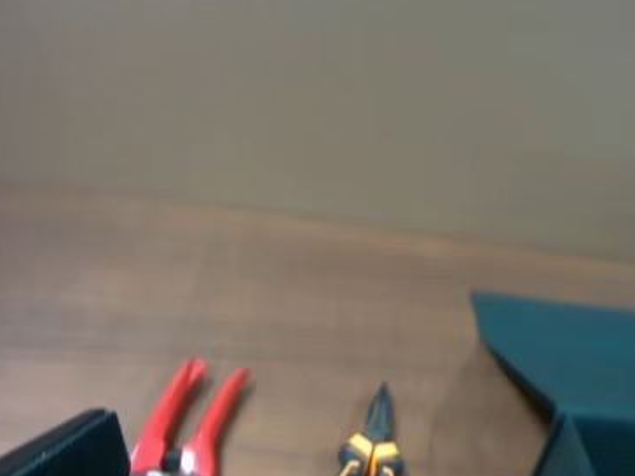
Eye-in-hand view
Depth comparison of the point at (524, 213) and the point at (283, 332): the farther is the point at (524, 213).
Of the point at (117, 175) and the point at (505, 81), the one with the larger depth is the point at (117, 175).
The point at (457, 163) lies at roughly 61.4cm from the camera.
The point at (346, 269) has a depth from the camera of 57.9cm.
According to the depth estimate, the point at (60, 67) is 60.8cm from the camera.
